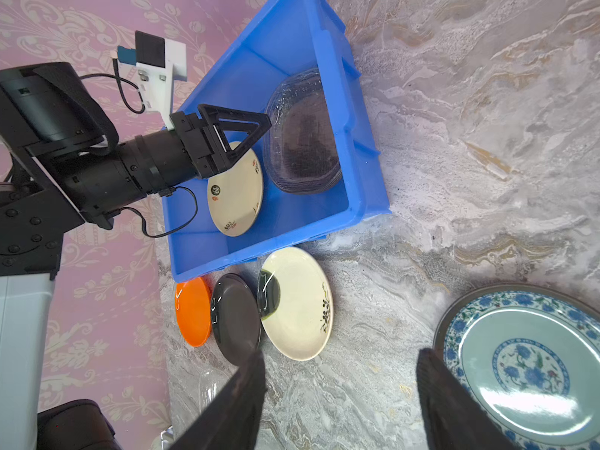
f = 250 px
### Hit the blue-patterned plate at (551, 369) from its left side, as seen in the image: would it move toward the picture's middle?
no

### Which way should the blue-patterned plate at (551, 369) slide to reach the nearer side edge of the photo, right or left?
right

